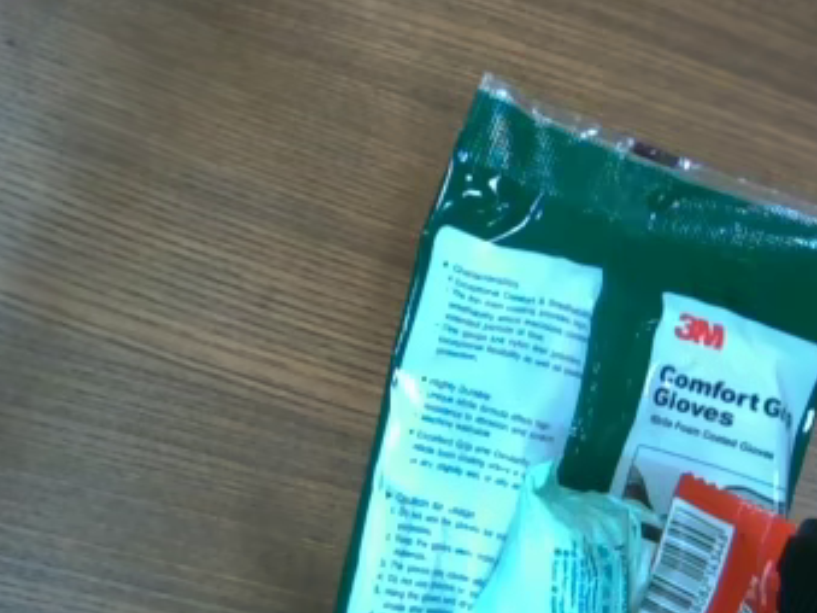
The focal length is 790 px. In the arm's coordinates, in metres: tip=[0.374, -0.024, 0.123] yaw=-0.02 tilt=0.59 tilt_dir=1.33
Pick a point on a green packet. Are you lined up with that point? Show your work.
Green packet: pixel (620, 331)
Going straight down, the gripper lands at: (301, 463)
Gap right in the image ≈ 0.091 m
Gap up in the image ≈ 0.039 m
Image right, in the arm's axes = (cos(yaw), sin(yaw)) = (cos(-0.02), sin(-0.02)) = (1.000, -0.020)
Image up, in the arm's axes = (-sin(yaw), cos(yaw)) = (0.020, 1.000)
Move = gap right * image right + gap up * image up = 0.091 * (1.000, -0.020) + 0.039 * (0.020, 1.000) = (0.092, 0.037) m
Target = tip + move = (0.374, -0.024) + (0.092, 0.037) = (0.466, 0.013) m
Distance to move = sqrt(0.092^2 + 0.037^2) = 0.099 m
Lined up (within 0.02 m)? 0.099 >= 0.02, so no
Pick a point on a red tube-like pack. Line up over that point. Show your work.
Red tube-like pack: pixel (712, 602)
Going straight down, the gripper lands at: (301, 463)
Gap right in the image ≈ 0.096 m
Gap up in the image ≈ -0.028 m
Image right, in the arm's axes = (cos(yaw), sin(yaw)) = (cos(-0.02), sin(-0.02)) = (1.000, -0.020)
Image up, in the arm's axes = (-sin(yaw), cos(yaw)) = (0.020, 1.000)
Move = gap right * image right + gap up * image up = 0.096 * (1.000, -0.020) + (-0.028) * (0.020, 1.000) = (0.095, -0.030) m
Target = tip + move = (0.374, -0.024) + (0.095, -0.030) = (0.469, -0.054) m
Distance to move = sqrt(0.095^2 + (-0.030)^2) = 0.100 m
Lined up to begin with (within 0.02 m)? 0.100 >= 0.02, so no
